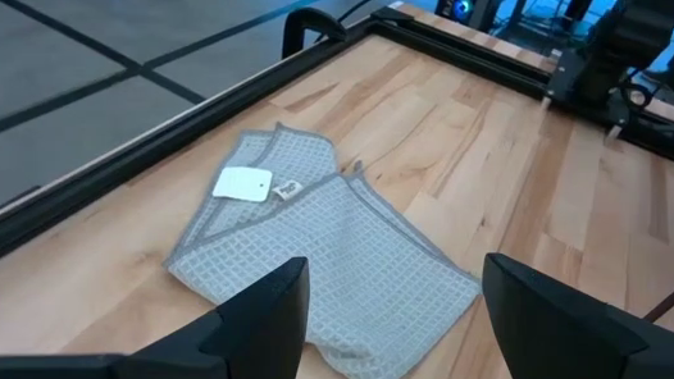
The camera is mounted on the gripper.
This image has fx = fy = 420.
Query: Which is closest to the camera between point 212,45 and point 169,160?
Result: Point 169,160
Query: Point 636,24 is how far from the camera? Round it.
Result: 51 centimetres
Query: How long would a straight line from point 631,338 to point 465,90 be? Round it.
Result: 62 centimetres
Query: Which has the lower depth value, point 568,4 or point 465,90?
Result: Point 465,90
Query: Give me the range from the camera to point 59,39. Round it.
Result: 226 centimetres
